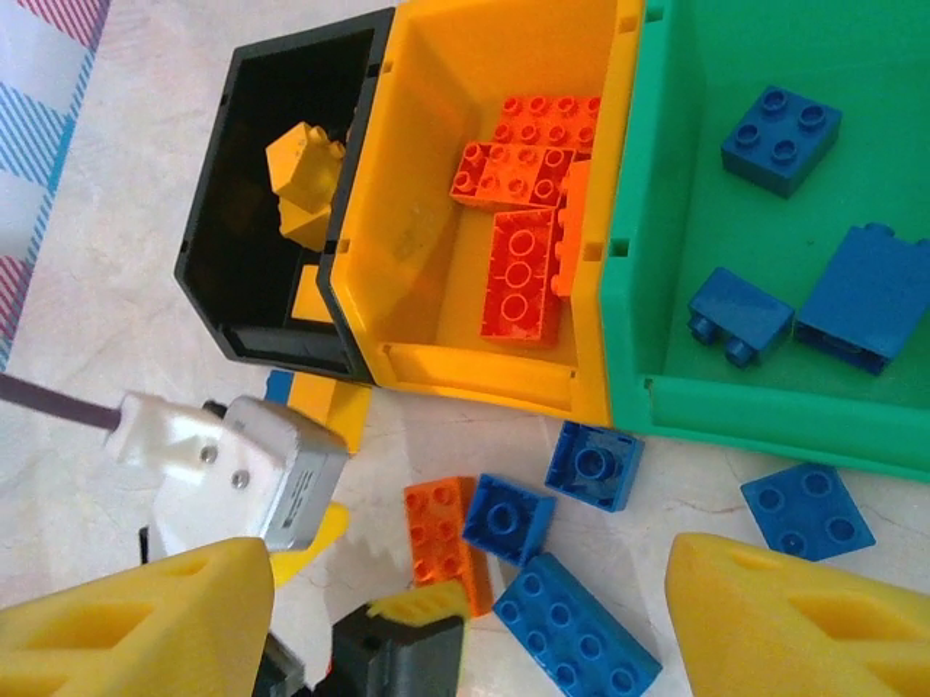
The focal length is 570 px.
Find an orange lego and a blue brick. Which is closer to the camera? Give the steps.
Orange lego: at (520, 305), depth ~ 27.3 cm
Blue brick: at (567, 630), depth ~ 23.1 cm
Compare the depths: 23.1 < 27.3
Answer: blue brick
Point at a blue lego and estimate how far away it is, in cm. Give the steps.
Location: (786, 134)
Edges: (746, 112), (814, 165)
Span in pixels = sqrt((814 - 746)**2 + (165 - 112)**2) = 86 px
Real span ~ 3.5 cm
Depth = focal length * real span / span in pixels = 570 * 3.5 / 86 = 23.2 cm
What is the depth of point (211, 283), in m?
0.328
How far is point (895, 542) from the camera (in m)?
0.201
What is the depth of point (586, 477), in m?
0.239
